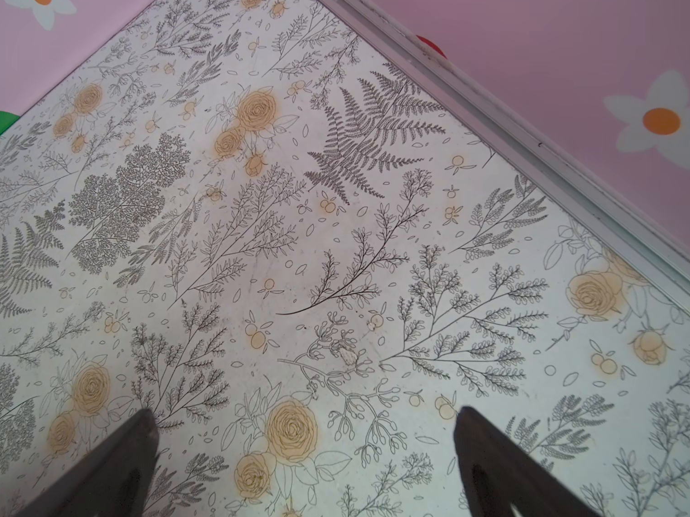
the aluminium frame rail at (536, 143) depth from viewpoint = 30.2 cm
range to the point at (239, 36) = 31.8 cm
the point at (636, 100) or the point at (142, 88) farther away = the point at (142, 88)
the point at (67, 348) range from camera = 25.3 cm
